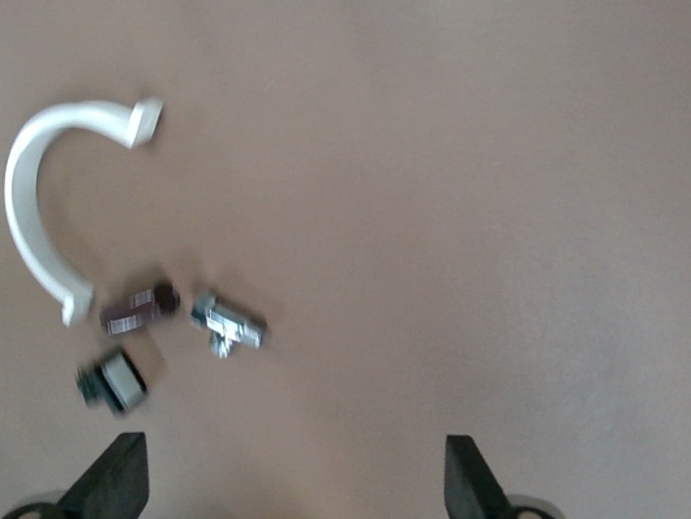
The point at 29,416 has a depth from the camera of 498 mm.
The point at 279,121 lies at roughly 342 mm from the camera.
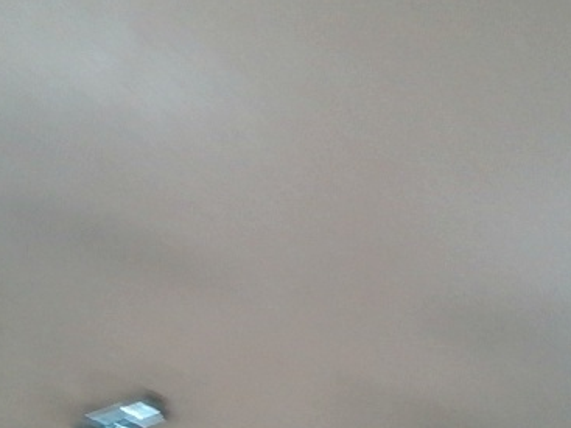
The point at 276,2 has a depth from the camera of 399 mm.
The point at 182,383 lies at roughly 415 mm from the camera.
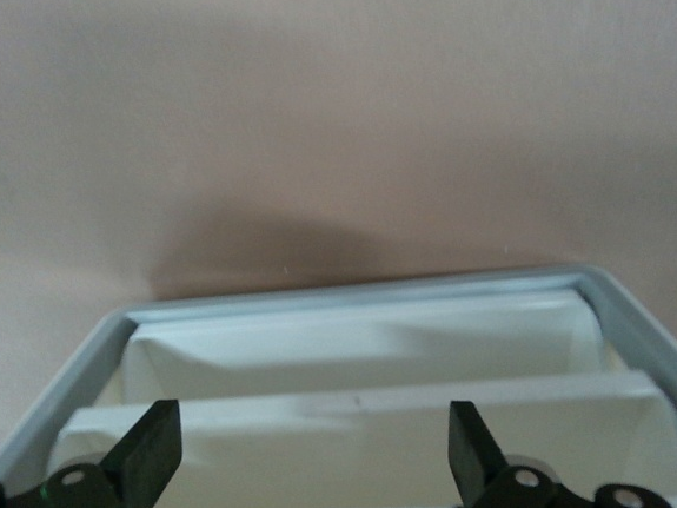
The point at 74,288 has a depth from the camera of 283 mm.
The point at 318,271 lies at roughly 263 mm from the camera.
